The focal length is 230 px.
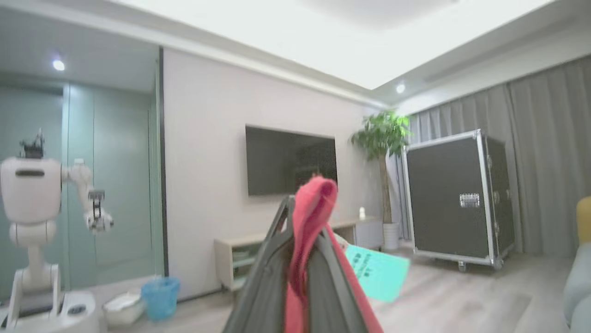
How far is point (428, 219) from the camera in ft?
7.558

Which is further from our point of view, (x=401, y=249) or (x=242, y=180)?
(x=401, y=249)

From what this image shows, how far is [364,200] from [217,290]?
2.179 metres

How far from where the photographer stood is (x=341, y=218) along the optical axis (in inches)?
116.15

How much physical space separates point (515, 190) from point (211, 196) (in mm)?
3315

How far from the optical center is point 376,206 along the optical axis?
3.364m

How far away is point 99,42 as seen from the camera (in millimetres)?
1926

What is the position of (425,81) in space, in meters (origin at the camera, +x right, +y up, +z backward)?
(1.847, 1.473, -3.193)

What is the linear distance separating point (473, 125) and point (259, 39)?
9.229 feet

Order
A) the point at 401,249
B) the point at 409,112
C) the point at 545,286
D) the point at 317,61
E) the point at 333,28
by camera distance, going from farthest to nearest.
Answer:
1. the point at 409,112
2. the point at 401,249
3. the point at 317,61
4. the point at 333,28
5. the point at 545,286

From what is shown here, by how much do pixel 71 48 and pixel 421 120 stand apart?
165.42 inches

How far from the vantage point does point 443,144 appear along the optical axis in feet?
7.122

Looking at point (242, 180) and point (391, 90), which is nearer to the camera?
point (242, 180)

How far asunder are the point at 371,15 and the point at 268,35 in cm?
101.7

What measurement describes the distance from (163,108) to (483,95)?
11.938 feet

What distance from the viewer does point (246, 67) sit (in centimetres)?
241.7

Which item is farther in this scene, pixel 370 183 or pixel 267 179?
pixel 370 183

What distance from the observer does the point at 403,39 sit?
243.8 cm

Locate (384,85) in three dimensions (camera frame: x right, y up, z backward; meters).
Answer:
(1.229, 1.383, -3.146)

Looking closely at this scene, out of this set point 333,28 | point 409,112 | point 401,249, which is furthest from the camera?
point 409,112

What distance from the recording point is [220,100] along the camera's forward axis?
2.235 metres

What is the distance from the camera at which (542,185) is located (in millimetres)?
2351

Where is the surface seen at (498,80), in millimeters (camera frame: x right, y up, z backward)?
(2425, 1245, -2622)
